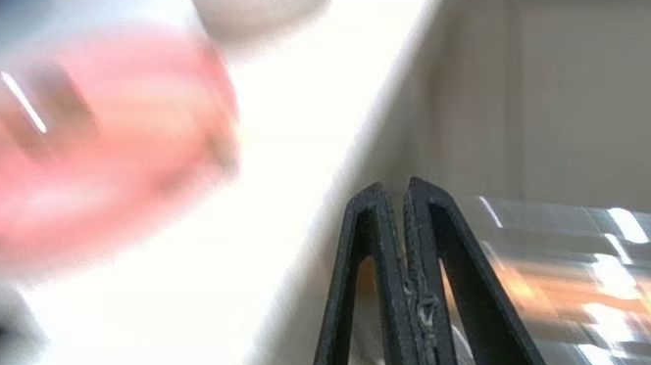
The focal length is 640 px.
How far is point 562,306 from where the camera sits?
56.6cm

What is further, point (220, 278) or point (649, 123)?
point (649, 123)

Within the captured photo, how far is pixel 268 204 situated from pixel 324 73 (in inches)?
4.69

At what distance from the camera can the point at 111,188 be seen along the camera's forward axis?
0.344 m

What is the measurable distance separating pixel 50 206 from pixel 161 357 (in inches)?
5.06

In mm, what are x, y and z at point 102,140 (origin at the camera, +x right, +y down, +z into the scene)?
(-131, -24, 381)

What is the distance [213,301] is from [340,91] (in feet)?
0.541

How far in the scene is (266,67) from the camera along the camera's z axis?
0.432 m

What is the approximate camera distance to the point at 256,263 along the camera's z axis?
299 mm

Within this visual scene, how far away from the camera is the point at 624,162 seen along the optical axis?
69.1 centimetres

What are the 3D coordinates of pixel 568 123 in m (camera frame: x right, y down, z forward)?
(0.263, -0.063, 0.686)

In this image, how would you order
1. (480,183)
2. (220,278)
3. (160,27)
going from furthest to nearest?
1. (480,183)
2. (160,27)
3. (220,278)

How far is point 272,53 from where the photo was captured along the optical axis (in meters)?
0.444

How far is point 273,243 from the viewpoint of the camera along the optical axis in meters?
0.307

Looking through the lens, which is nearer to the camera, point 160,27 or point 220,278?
point 220,278

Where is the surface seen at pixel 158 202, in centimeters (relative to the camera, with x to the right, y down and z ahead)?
(-8.9, 1.1, 34.1)

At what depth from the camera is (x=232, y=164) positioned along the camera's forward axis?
14.15 inches

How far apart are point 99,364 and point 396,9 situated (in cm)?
31.0

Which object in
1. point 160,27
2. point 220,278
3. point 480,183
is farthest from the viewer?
point 480,183

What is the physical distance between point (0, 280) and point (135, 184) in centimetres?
8.3

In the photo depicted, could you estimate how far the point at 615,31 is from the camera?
0.605 m

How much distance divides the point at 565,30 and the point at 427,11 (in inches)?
9.05
